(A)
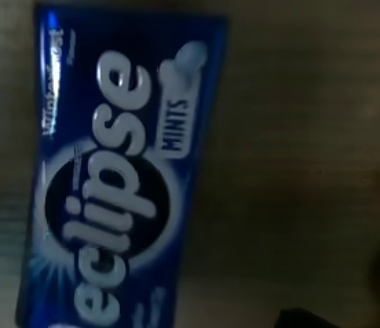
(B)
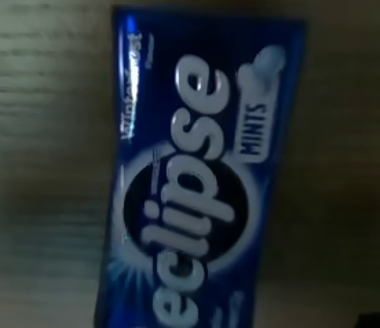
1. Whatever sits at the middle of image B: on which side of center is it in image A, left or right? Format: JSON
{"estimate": "left"}
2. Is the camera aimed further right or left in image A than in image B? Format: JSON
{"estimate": "right"}
